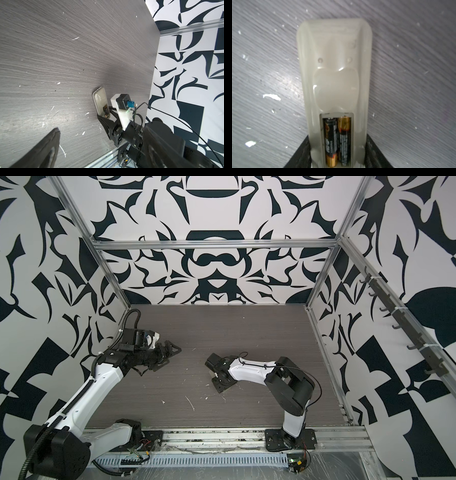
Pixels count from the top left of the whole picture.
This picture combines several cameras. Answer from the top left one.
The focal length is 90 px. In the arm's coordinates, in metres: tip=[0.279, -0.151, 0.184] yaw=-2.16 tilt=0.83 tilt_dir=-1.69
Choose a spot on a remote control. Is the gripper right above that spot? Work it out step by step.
Remote control: pixel (100, 98)
Where the gripper would land: (46, 96)
Gap right in the image: about 0.149 m
Gap up in the image: about -0.033 m
Image right, in the arm's axes = (cos(yaw), sin(yaw)) = (cos(-2.16), sin(-2.16)) = (-0.556, -0.831)
Image up, in the arm's axes = (-sin(yaw), cos(yaw)) = (0.831, -0.556)
Move = gap right * image right + gap up * image up = 0.149 * (-0.556, -0.831) + (-0.033) * (0.831, -0.556) = (-0.110, -0.105) m
Goal = tip + move = (0.279, -0.151) + (-0.110, -0.105) = (0.169, -0.256) m
Length of the move = sqrt((-0.110)^2 + (-0.105)^2) = 0.152 m
Lined up (within 0.02 m)? 0.152 >= 0.02, so no
